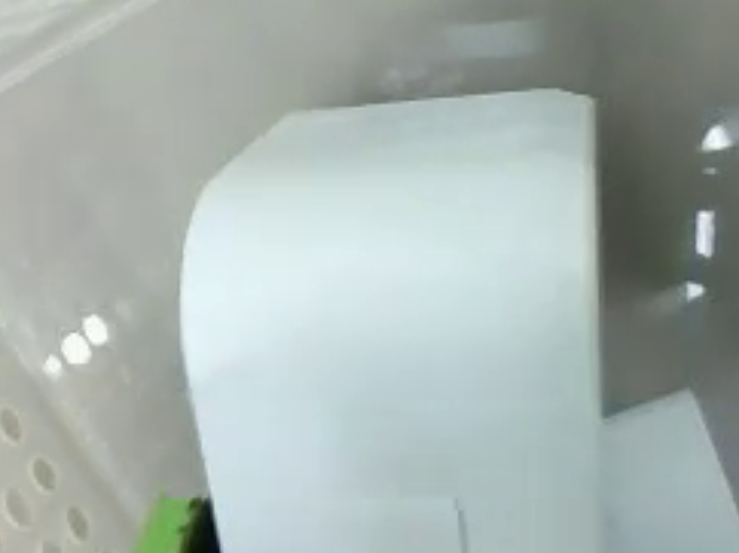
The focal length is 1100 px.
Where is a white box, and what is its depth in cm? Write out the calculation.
Location: (398, 340)
Endpoints: (212, 493), (599, 485)
Size in the image = √((599 - 212)² + (493 - 485)²) = 387 px
Real size ≈ 4.6 cm
Depth = focal length × real size / size in the image = 1100 × 4.6 / 387 = 13.1 cm
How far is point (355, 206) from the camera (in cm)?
12.2
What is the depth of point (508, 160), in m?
0.128
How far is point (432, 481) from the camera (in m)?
0.123
